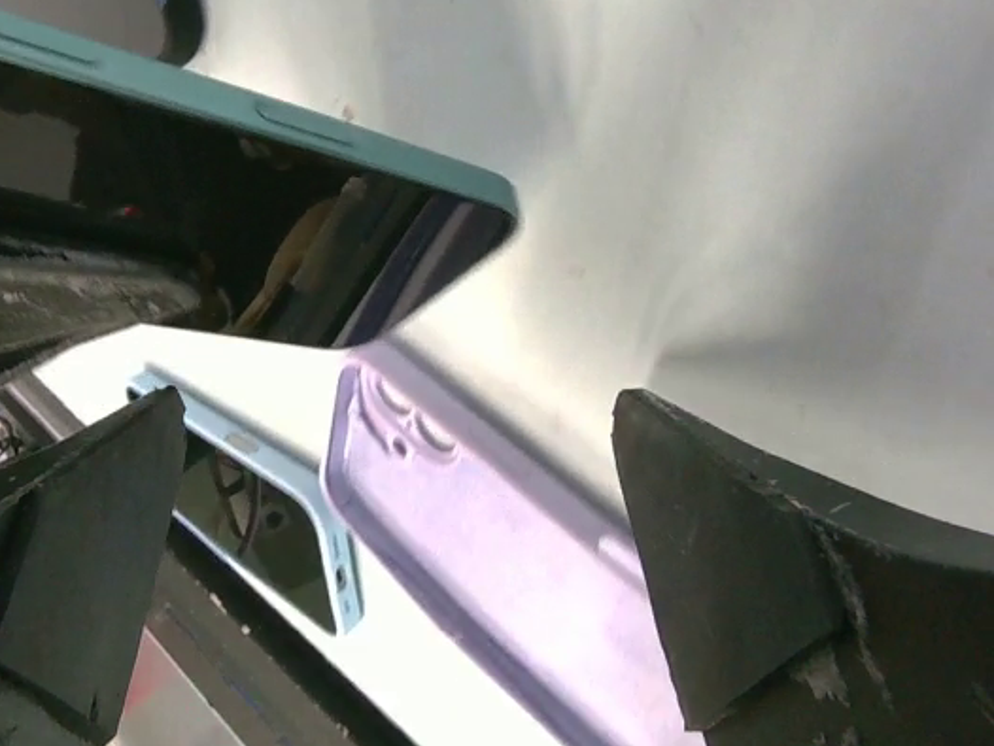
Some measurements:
**Along the approach direction, how far is the light blue phone case near x=242, y=444 past the fingertips, in centimetres?**
5.9 centimetres

**Robot, how far are your fingertips from the lilac case near x=520, y=569, in centimetres?**
9.3 centimetres

**what's the side-to-side gap from the fingers to the light blue phone case near x=242, y=444
I need it in centimetres.**
left: 5.9 centimetres

